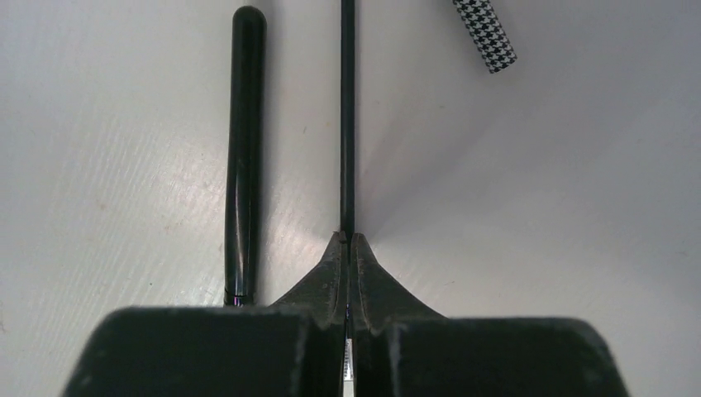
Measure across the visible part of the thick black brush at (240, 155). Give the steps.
Real span ≈ 1.2 cm
Opposite edges: (228, 155), (260, 156)
Span in the image = √((260 − 228)² + (156 − 155)²) = 32 px
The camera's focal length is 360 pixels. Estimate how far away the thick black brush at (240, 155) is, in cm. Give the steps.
Distance from the camera = focal length × real span / span in the image = 360 × 1.2 / 32 = 13.5 cm
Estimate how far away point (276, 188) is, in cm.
14.5
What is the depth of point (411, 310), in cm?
7.8
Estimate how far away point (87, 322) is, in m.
0.174
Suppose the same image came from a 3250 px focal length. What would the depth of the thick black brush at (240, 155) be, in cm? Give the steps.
Distance from the camera = focal length × real span / span in the image = 3250 × 1.2 / 32 = 121.9 cm
